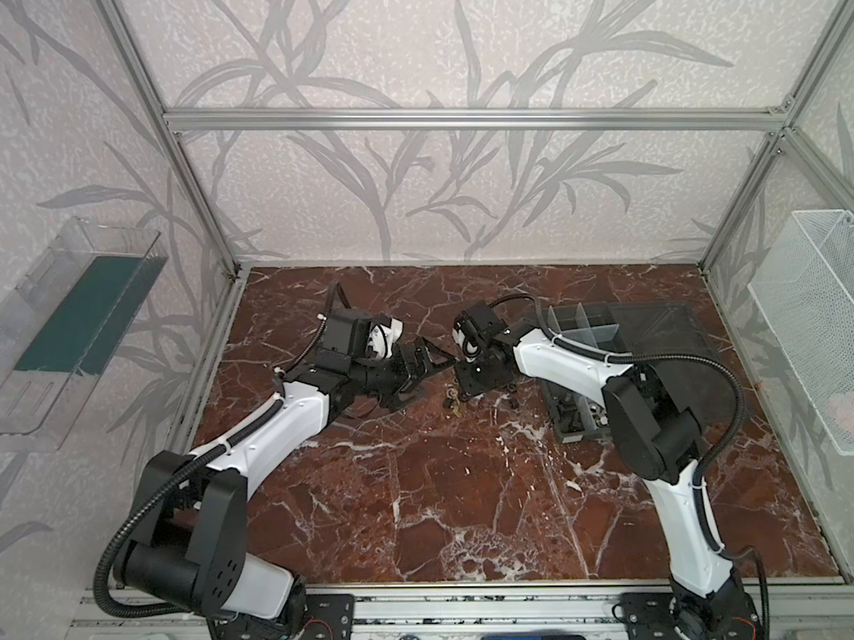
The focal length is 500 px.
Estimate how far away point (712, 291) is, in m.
1.247
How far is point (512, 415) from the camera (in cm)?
98.5
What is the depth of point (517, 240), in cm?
124.3
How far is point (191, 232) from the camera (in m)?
1.114
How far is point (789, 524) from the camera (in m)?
0.851
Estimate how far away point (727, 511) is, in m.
0.862
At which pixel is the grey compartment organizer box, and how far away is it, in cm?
(589, 324), 105.5 cm
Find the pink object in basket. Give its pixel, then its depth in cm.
(846, 410), 76.6 cm
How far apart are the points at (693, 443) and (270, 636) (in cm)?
61.3
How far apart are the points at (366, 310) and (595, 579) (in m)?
0.702
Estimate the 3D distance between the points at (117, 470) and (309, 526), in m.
0.348
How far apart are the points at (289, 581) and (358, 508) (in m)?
0.220
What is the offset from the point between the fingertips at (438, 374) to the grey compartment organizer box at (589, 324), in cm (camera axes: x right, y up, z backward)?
31.5, 7.8, -20.3
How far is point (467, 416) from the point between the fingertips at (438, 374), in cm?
17.5
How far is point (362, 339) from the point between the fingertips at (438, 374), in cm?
18.2
